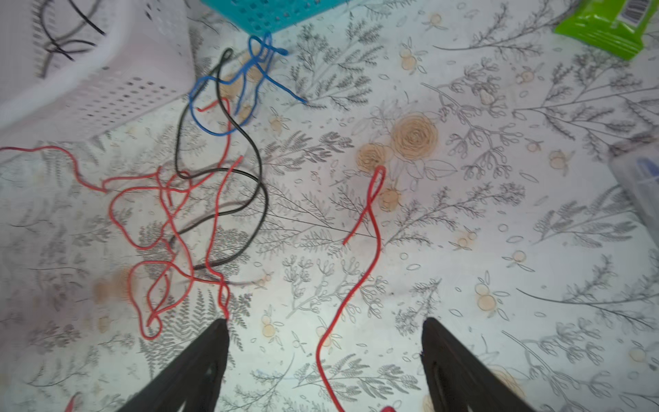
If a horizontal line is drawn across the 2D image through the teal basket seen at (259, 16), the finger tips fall below it.
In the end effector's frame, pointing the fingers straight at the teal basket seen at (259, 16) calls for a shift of 6.5 centimeters to the left and 13.7 centimeters up.
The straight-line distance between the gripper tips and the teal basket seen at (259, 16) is 25.7 centimeters.
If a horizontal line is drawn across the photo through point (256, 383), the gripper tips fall above it.
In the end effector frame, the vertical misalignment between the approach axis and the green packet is 12.2 centimeters up.
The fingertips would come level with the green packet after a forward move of 14.7 centimeters.
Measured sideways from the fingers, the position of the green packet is 19.9 centimeters to the right.
